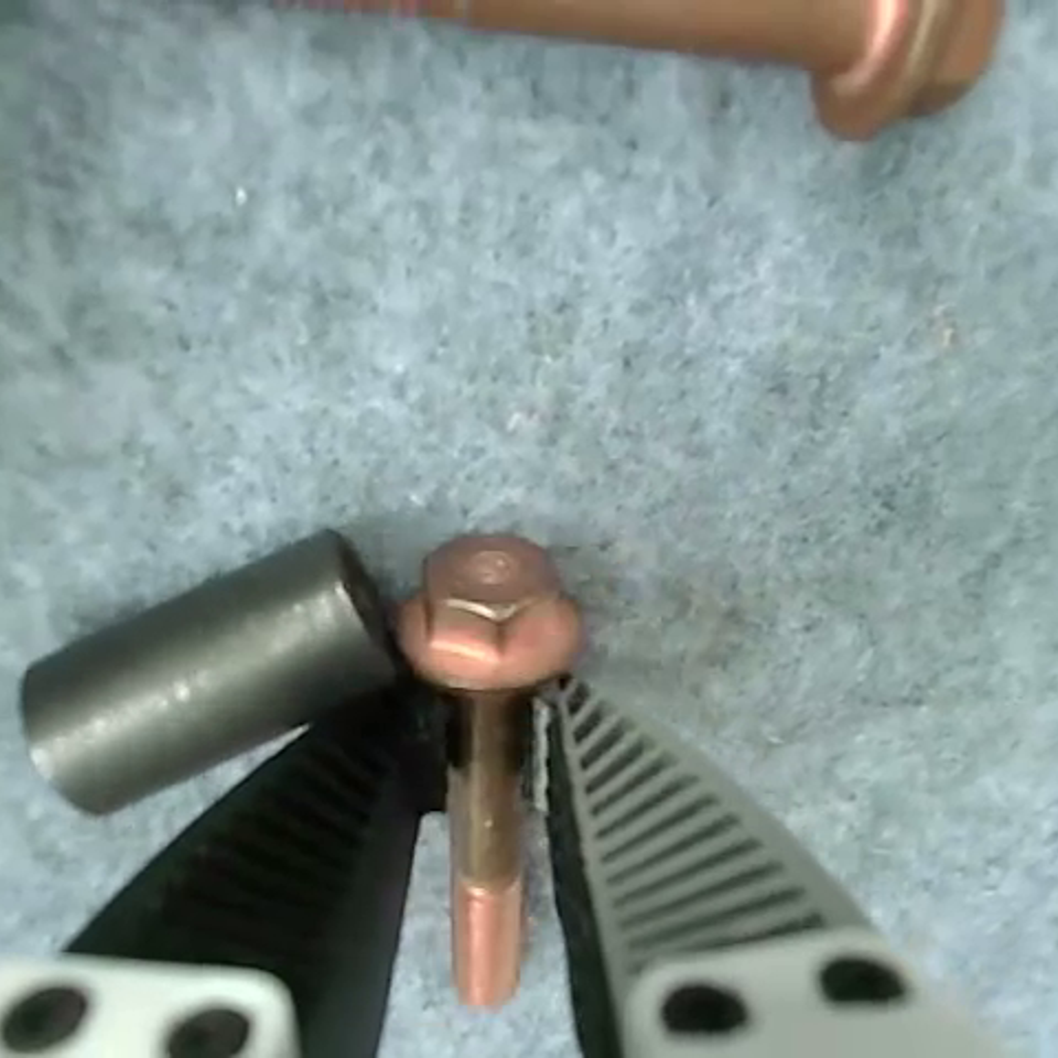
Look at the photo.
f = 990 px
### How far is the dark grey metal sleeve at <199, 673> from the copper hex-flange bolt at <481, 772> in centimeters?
3.7 cm

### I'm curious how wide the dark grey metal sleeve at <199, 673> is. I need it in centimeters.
1.7 cm

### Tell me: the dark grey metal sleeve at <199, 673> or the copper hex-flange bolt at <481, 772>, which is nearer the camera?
The dark grey metal sleeve

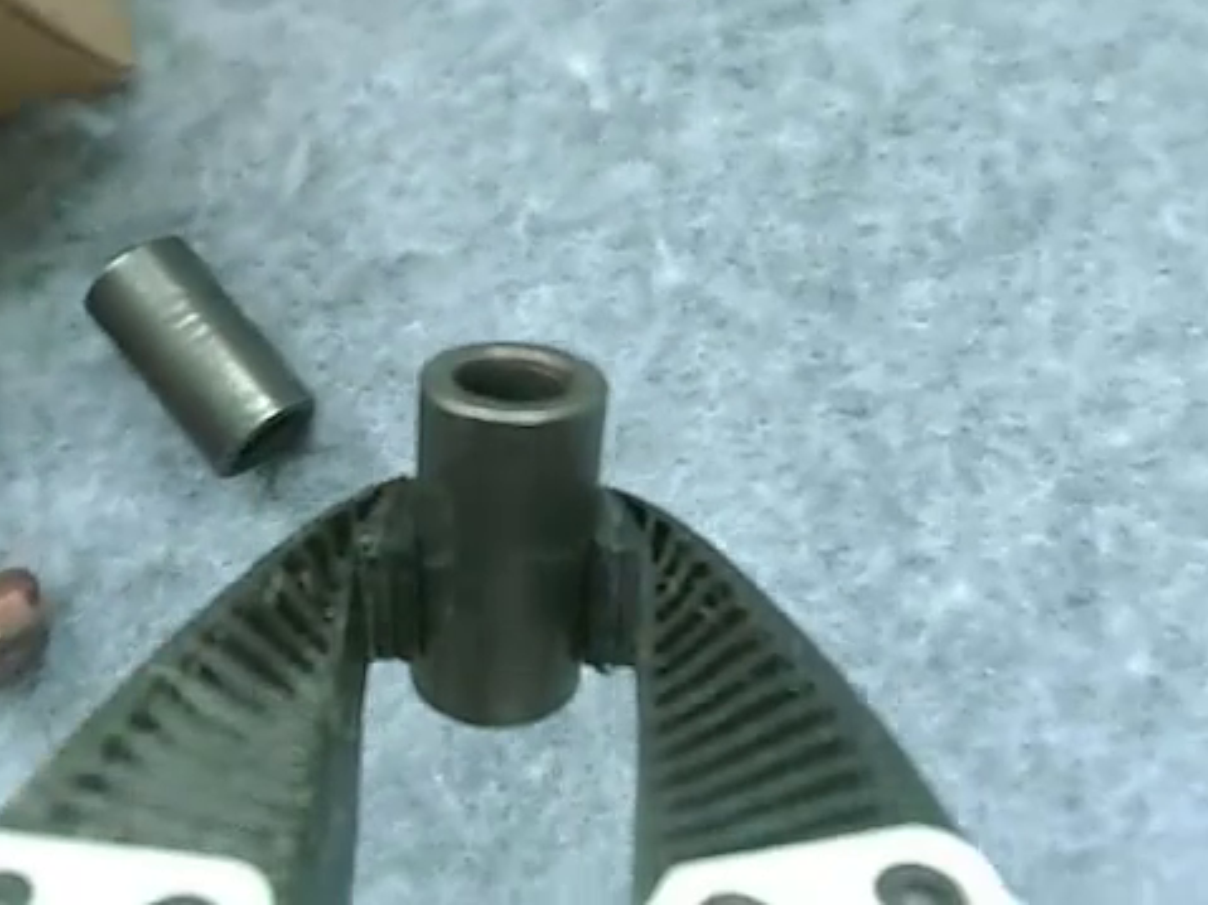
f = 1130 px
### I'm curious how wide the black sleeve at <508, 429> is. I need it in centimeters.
1.7 cm

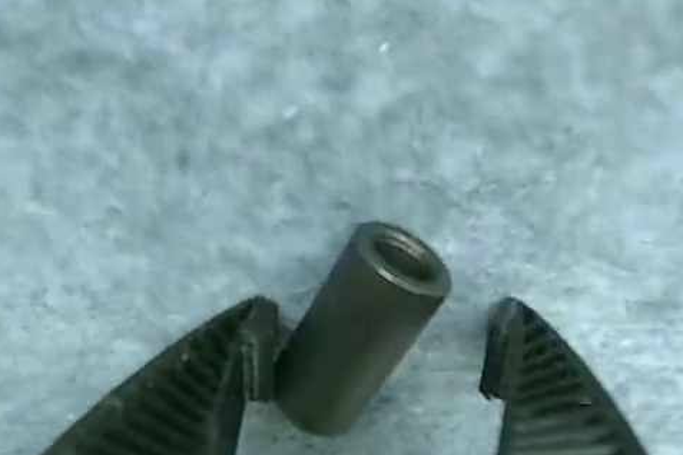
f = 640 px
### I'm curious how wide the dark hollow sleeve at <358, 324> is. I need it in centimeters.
1.7 cm

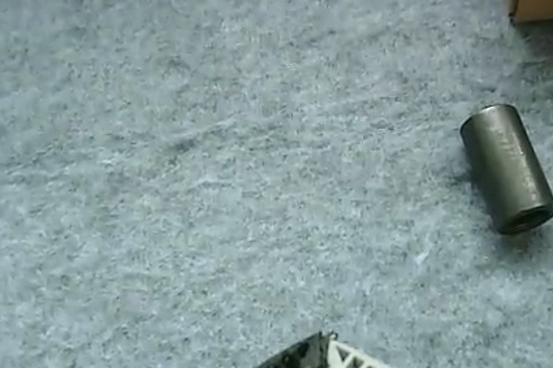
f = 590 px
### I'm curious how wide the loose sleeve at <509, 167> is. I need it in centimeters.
1.8 cm

